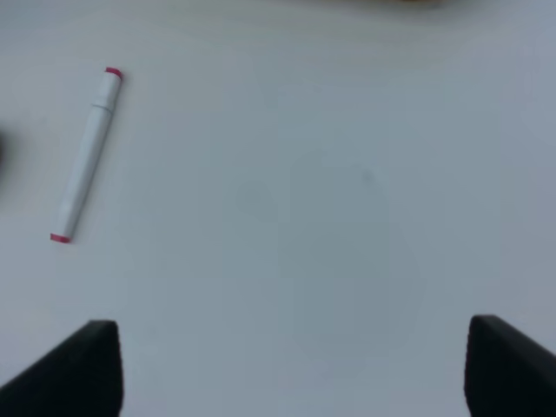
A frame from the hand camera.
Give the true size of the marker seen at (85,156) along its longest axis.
About 15.7 centimeters.
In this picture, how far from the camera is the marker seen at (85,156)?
Around 43.5 centimeters.
